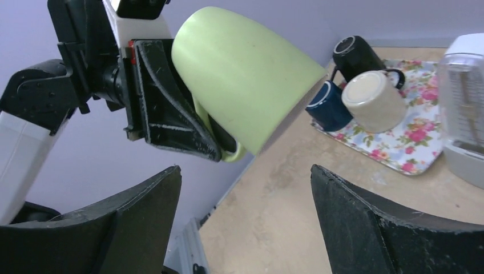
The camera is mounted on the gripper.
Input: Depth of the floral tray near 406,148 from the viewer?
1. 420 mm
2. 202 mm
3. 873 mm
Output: 1
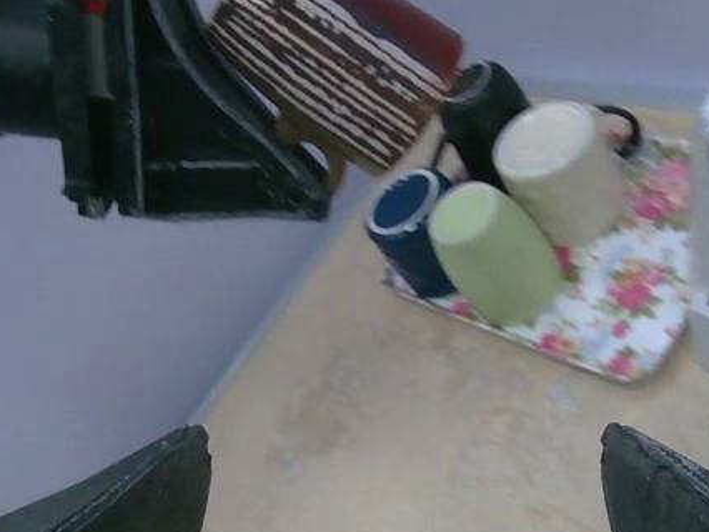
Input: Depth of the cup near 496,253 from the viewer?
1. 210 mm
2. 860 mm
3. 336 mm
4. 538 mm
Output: 4
